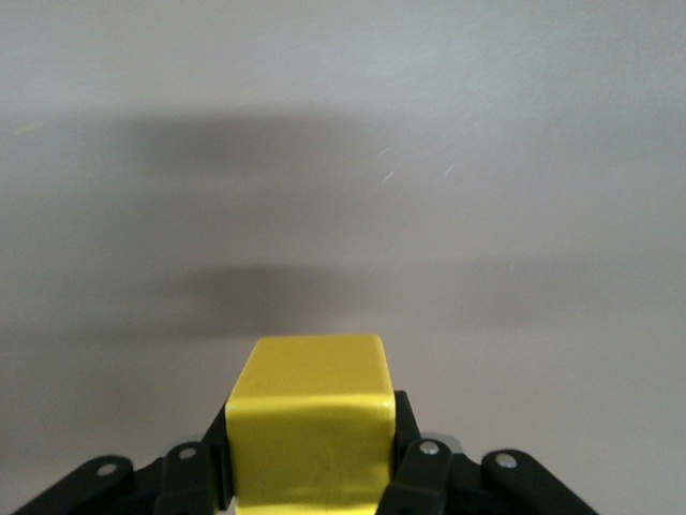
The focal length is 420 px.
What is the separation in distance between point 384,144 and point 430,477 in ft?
0.63

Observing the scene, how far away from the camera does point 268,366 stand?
14.0cm

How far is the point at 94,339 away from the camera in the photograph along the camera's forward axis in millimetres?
288

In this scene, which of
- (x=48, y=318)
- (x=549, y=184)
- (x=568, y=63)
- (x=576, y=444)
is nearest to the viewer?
(x=568, y=63)

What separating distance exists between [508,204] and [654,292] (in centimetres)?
12.7

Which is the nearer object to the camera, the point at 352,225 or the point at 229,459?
the point at 229,459

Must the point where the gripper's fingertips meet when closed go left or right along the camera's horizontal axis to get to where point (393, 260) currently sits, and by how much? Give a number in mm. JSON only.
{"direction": "right", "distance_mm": 42}

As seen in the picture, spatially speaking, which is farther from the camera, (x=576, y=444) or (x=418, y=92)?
(x=576, y=444)

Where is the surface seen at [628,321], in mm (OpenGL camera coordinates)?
(201, -44, -292)

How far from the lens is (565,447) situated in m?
0.33

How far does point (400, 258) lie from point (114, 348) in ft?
0.69

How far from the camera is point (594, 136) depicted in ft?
0.82

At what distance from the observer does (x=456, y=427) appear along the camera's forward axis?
1.047 feet

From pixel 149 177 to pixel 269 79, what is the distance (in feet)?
0.31

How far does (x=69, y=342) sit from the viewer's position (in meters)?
0.29

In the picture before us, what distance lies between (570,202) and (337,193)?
5.86 inches

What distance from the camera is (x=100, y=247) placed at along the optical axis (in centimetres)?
26.6

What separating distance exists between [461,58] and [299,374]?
0.650 feet

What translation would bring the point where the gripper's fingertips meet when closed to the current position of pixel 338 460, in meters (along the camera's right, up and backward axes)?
(0.009, 0.000, 0.042)

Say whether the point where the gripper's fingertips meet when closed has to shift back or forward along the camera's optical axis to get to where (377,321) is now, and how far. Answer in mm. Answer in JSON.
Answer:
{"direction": "forward", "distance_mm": 123}

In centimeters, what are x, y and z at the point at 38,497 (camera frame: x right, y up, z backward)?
(-7.2, -5.6, -9.6)

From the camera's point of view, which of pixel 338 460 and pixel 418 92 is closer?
pixel 338 460

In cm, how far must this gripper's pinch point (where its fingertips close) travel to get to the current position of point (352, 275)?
12.2

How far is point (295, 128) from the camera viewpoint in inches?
9.62

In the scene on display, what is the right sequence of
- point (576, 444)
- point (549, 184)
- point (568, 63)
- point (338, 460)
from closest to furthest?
point (338, 460), point (568, 63), point (549, 184), point (576, 444)

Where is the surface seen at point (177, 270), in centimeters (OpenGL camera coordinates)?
(-11.1, -0.8, -27.2)

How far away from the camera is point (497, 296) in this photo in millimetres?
283
